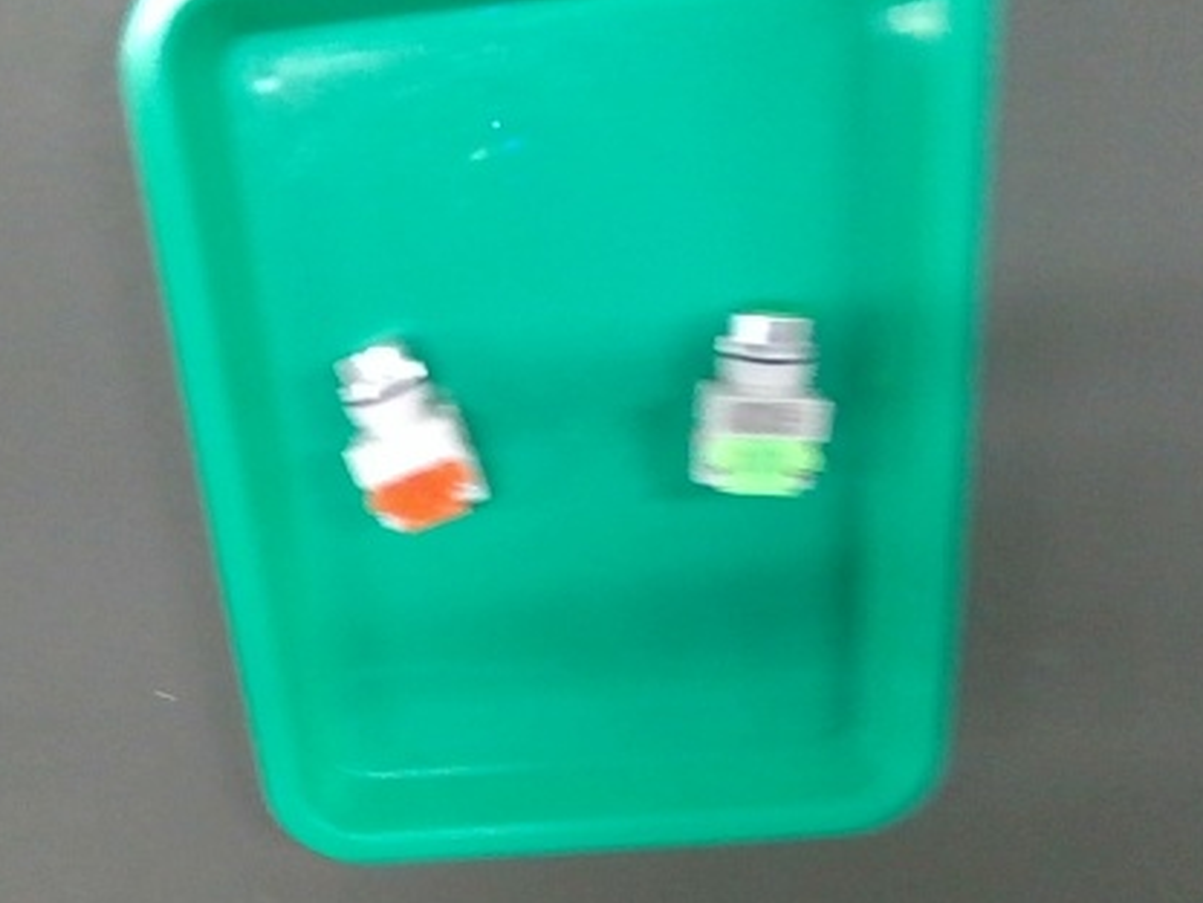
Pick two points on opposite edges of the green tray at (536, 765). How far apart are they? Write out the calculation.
True size ≈ 26.7 cm
Edge pixels: (184, 395), (975, 352)
Apparent size = √((975 - 184)² + (395 - 352)²) = 792 px
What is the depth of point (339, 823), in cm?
45.9
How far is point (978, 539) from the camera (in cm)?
42.5
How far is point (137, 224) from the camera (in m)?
0.394
